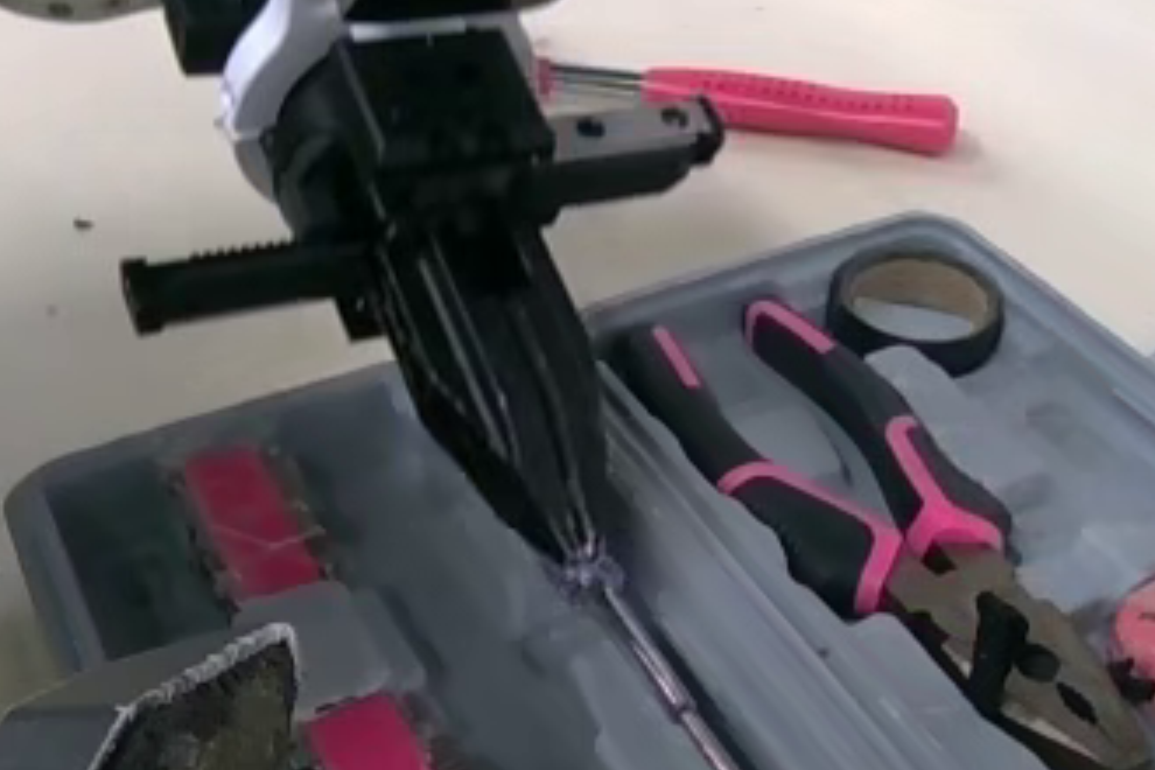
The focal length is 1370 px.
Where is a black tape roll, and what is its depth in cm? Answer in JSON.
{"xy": [908, 278], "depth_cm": 35.1}
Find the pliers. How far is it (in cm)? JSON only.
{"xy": [932, 568], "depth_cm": 27.7}
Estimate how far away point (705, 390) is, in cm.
31.0
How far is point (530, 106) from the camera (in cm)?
25.4
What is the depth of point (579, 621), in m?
0.27
